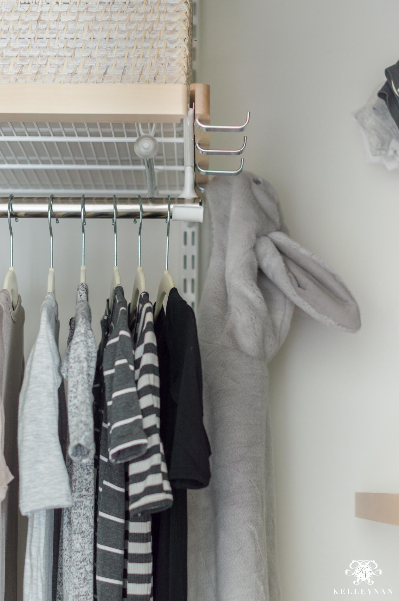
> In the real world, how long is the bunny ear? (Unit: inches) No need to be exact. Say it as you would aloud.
eight inches
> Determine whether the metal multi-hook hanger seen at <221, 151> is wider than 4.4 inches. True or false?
false
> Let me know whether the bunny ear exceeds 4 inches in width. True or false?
false
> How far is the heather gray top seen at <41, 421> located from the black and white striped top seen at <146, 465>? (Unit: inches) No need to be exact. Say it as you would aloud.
five inches
